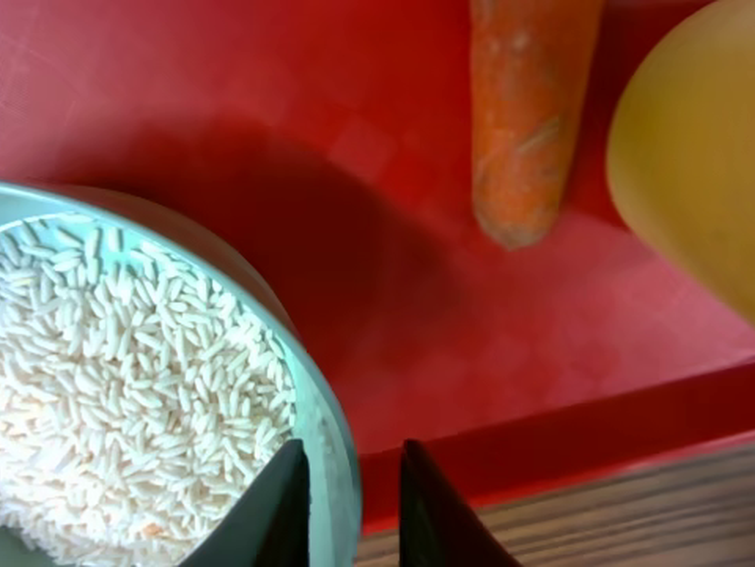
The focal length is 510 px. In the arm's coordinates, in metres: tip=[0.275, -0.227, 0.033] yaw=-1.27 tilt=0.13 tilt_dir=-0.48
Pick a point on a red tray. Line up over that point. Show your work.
Red tray: pixel (268, 112)
Spot straight below the gripper: (340, 357)
Error right in the picture ≈ -0.015 m
Error up in the picture ≈ 0.060 m
Picture right, in the arm's axes = (cos(yaw), sin(yaw)) = (cos(-1.27), sin(-1.27)) = (0.296, -0.955)
Picture up, in the arm's axes = (-sin(yaw), cos(yaw)) = (0.955, 0.296)
Move = error right · picture right + error up · picture up = -0.015 · (0.296, -0.955) + 0.060 · (0.955, 0.296) = (0.053, 0.032) m
New position = tip + move = (0.275, -0.227) + (0.053, 0.032) = (0.328, -0.195) m
Distance to move = √(0.053² + 0.032²) = 0.062 m
Lined up to begin with (within 0.02 m)? 0.062 ≥ 0.02, so no
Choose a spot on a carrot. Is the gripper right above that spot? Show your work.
Carrot: pixel (534, 33)
Spot straight below the gripper: (340, 357)
Error right in the picture ≈ 0.031 m
Error up in the picture ≈ 0.074 m
Picture right, in the arm's axes = (cos(yaw), sin(yaw)) = (cos(-1.27), sin(-1.27)) = (0.296, -0.955)
Picture up, in the arm's axes = (-sin(yaw), cos(yaw)) = (0.955, 0.296)
Move = error right · picture right + error up · picture up = 0.031 · (0.296, -0.955) + 0.074 · (0.955, 0.296) = (0.080, -0.008) m
New position = tip + move = (0.275, -0.227) + (0.080, -0.008) = (0.355, -0.235) m
Distance to move = √(0.080² + (-0.008)²) = 0.080 m
Lined up (within 0.02 m)? 0.080 ≥ 0.02, so no
